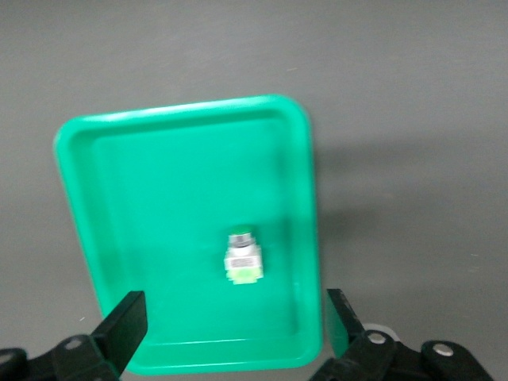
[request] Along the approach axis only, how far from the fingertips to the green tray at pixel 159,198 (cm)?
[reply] About 19.7 centimeters
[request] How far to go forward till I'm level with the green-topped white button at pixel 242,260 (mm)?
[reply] About 178 millimeters
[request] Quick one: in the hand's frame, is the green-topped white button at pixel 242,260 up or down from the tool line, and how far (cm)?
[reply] Down: 2.8 centimeters
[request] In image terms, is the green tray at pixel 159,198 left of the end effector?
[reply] Yes
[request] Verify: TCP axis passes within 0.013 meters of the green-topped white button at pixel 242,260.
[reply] No
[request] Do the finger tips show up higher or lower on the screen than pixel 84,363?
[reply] Higher
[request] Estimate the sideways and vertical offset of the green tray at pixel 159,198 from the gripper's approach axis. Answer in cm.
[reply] Left: 10.3 centimeters / up: 3.9 centimeters
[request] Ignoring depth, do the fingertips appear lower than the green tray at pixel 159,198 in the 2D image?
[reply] Yes
